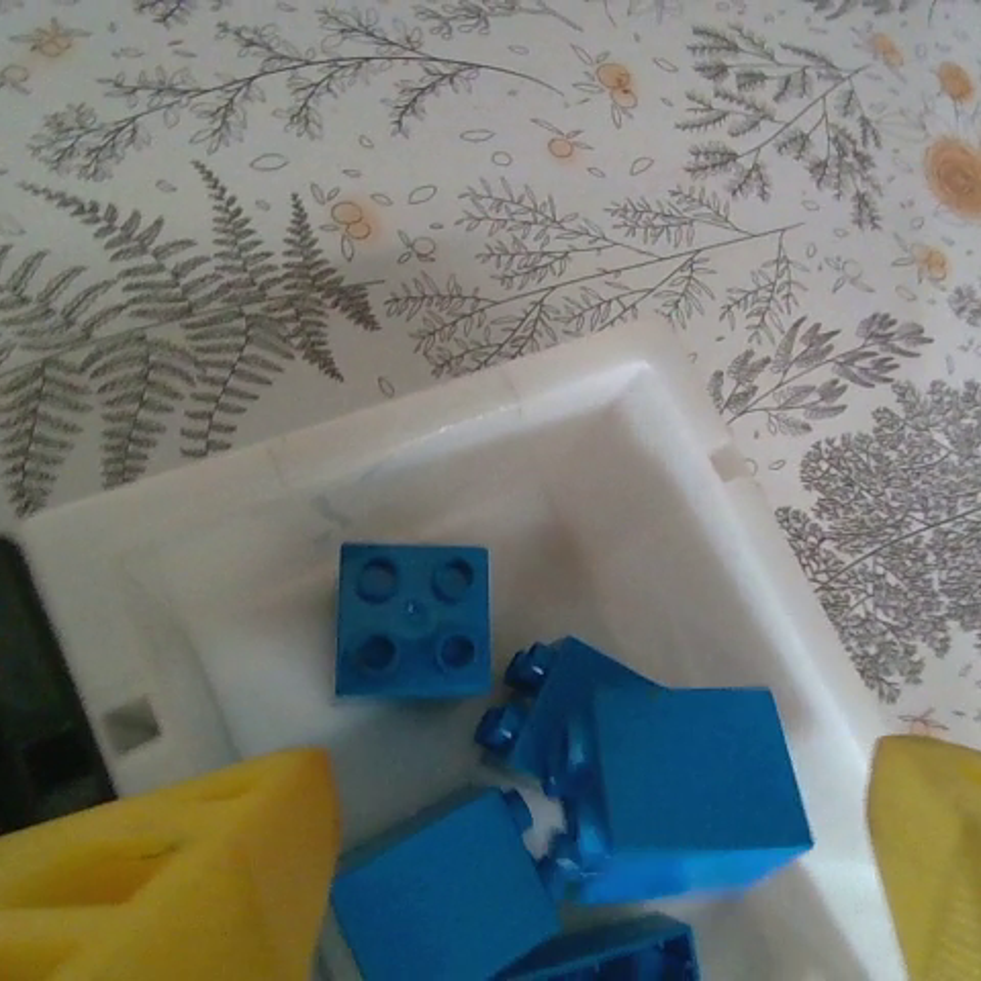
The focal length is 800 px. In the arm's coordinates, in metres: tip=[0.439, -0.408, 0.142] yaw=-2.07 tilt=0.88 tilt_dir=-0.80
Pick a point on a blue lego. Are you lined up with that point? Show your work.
Blue lego: at (413, 601)
Spot straight below the gripper: (469, 794)
Error right in the image ≈ -0.016 m
Error up in the image ≈ 0.038 m
Image right, in the arm's axes = (cos(yaw), sin(yaw)) = (cos(-2.07), sin(-2.07)) = (-0.479, -0.878)
Image up, in the arm's axes = (-sin(yaw), cos(yaw)) = (0.878, -0.479)
Move = error right × image right + error up × image up = -0.016 × (-0.479, -0.878) + 0.038 × (0.878, -0.479) = (0.041, -0.004) m
Goal = tip + move = (0.439, -0.408) + (0.041, -0.004) = (0.480, -0.412) m
Length of the move = √(0.041² + (-0.004)²) = 0.041 m
Lined up (within 0.02 m)? 0.041 ≥ 0.02, so no
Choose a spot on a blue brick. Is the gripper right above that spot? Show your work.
Blue brick: at (554, 675)
Spot straight below the gripper: (469, 794)
Error right in the image ≈ 0.018 m
Error up in the image ≈ 0.025 m
Image right, in the arm's axes = (cos(yaw), sin(yaw)) = (cos(-2.07), sin(-2.07)) = (-0.479, -0.878)
Image up, in the arm's axes = (-sin(yaw), cos(yaw)) = (0.878, -0.479)
Move = error right × image right + error up × image up = 0.018 × (-0.479, -0.878) + 0.025 × (0.878, -0.479) = (0.013, -0.028) m
Goal = tip + move = (0.439, -0.408) + (0.013, -0.028) = (0.452, -0.436) m
Length of the move = √(0.013² + (-0.028)²) = 0.031 m
Lined up (within 0.02 m)? 0.031 ≥ 0.02, so no
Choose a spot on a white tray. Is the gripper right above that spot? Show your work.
White tray: at (583, 458)
Spot straight below the gripper: (469, 794)
Error right in the image ≈ 0.021 m
Error up in the image ≈ 0.074 m
Image right, in the arm's axes = (cos(yaw), sin(yaw)) = (cos(-2.07), sin(-2.07)) = (-0.479, -0.878)
Image up, in the arm's axes = (-sin(yaw), cos(yaw)) = (0.878, -0.479)
Move = error right × image right + error up × image up = 0.021 × (-0.479, -0.878) + 0.074 × (0.878, -0.479) = (0.055, -0.054) m
Goal = tip + move = (0.439, -0.408) + (0.055, -0.054) = (0.494, -0.462) m
Length of the move = √(0.055² + (-0.054)²) = 0.077 m
Lined up (within 0.02 m)? 0.077 ≥ 0.02, so no
